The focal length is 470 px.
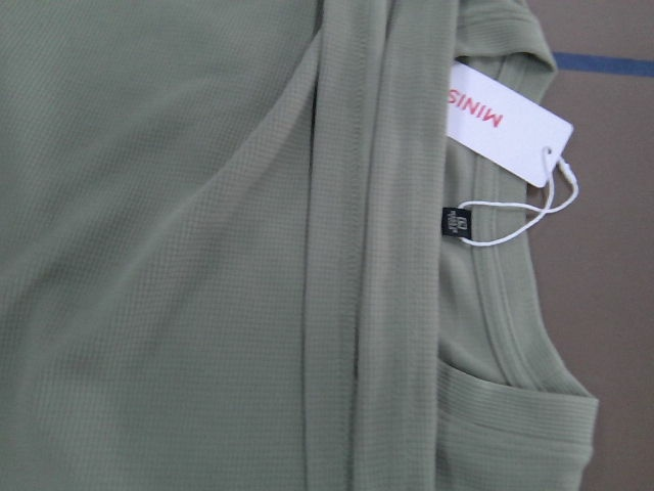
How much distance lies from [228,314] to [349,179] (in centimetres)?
8.2

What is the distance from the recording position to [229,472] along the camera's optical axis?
0.610ft

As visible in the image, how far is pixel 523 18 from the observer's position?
0.24 m

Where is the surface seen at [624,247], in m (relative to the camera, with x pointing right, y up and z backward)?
(0.140, -0.001, -0.222)

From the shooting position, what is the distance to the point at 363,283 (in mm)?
208

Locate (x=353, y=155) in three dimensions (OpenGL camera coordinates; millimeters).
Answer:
(12, 41, -223)

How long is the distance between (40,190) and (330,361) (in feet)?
0.49

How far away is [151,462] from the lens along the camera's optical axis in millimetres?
187

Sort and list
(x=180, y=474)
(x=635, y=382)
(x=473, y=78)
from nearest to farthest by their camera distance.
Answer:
(x=180, y=474) < (x=635, y=382) < (x=473, y=78)

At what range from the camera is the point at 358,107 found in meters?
0.23

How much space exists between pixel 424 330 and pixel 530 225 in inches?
2.87

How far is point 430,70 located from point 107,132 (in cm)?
15.7

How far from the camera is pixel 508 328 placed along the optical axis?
0.677 ft

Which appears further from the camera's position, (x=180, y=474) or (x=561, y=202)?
(x=561, y=202)

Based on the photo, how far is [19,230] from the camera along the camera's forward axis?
0.21 metres

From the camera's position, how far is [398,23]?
23.9cm

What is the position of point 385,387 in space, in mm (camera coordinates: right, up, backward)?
(24, -60, -197)

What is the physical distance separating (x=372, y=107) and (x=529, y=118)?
3.09 inches

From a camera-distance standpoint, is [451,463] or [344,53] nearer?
[451,463]

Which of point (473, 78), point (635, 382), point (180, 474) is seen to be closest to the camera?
point (180, 474)

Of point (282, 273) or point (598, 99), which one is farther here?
point (598, 99)

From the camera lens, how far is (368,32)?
23.7cm

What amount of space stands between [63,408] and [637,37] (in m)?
0.33
